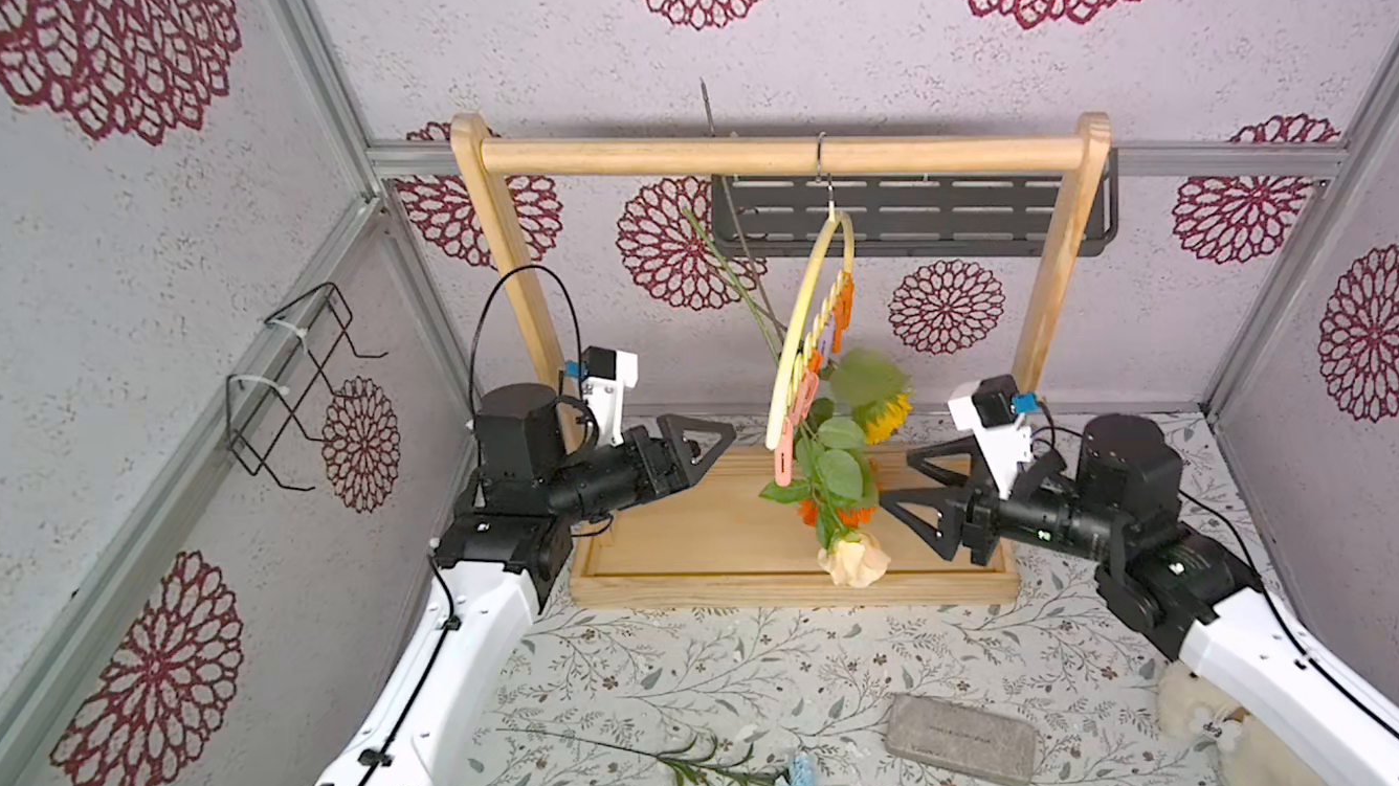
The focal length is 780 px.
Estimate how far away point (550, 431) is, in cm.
61.4
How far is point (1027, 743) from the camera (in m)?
0.868
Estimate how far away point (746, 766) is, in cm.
87.8
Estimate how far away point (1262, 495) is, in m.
1.186
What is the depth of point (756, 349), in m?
0.610
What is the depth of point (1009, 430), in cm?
59.1
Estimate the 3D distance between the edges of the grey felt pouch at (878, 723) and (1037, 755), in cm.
17.8
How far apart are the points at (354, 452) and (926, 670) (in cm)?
75.6
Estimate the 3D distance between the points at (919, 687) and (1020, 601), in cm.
18.6
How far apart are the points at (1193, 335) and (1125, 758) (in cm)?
65.5
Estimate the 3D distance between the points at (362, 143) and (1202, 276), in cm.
110.7
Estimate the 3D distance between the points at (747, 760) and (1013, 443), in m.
0.482
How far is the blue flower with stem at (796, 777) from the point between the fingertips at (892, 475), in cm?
35.5
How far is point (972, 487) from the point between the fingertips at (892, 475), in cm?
9.1
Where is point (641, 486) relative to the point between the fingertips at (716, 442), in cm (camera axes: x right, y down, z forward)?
-5.8, 4.3, -7.1
